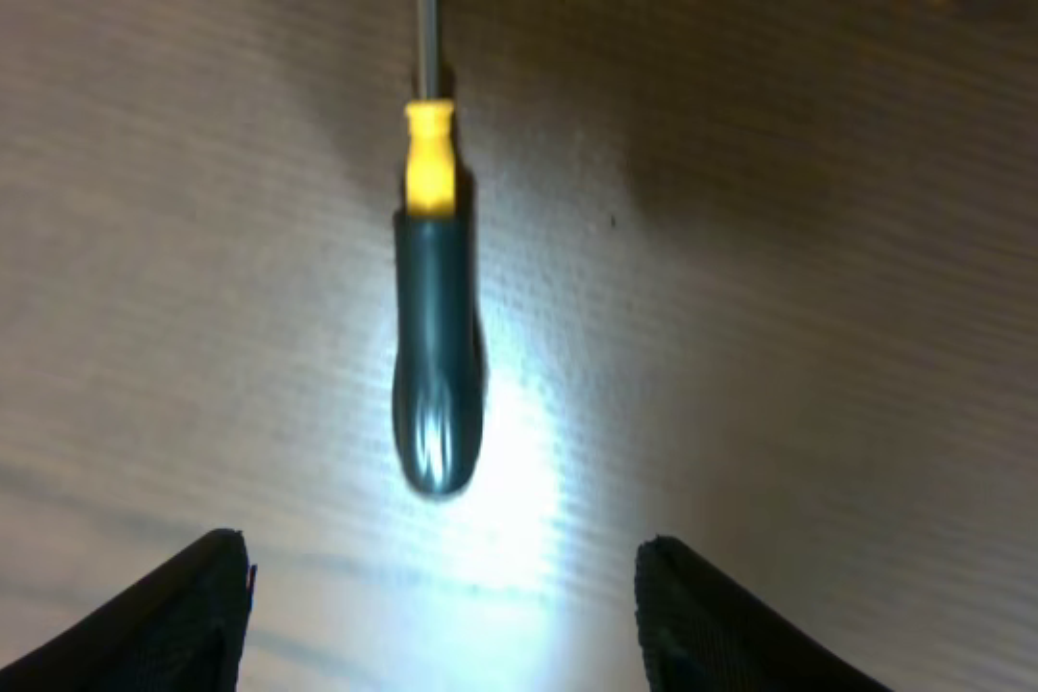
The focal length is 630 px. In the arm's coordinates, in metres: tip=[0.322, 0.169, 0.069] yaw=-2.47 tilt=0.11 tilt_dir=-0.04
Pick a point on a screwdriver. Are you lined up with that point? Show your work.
Screwdriver: pixel (439, 368)
Going straight down, the gripper lands at: (464, 378)
Error right in the image ≈ -0.007 m
Error up in the image ≈ 0.003 m
Image right, in the arm's axes = (cos(yaw), sin(yaw)) = (cos(-2.47), sin(-2.47)) = (-0.783, -0.622)
Image up, in the arm's axes = (-sin(yaw), cos(yaw)) = (0.622, -0.783)
Move = error right · image right + error up · image up = -0.007 · (-0.783, -0.622) + 0.003 · (0.622, -0.783) = (0.007, 0.002) m
Goal = tip + move = (0.322, 0.169) + (0.007, 0.002) = (0.329, 0.171) m
Distance to move = √(0.007² + 0.002²) = 0.007 m
Lined up (within 0.02 m)? 0.007 < 0.02, so yes
